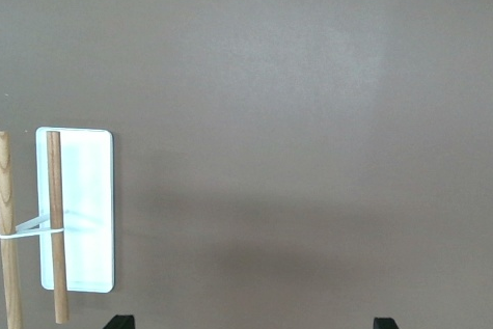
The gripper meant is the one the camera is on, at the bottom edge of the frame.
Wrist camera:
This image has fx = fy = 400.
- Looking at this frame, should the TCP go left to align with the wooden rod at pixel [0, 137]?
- Yes
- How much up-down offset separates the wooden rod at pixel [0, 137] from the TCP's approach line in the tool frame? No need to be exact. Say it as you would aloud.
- Up by eight centimetres
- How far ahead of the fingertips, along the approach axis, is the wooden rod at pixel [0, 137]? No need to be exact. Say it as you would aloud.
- Twenty-five centimetres
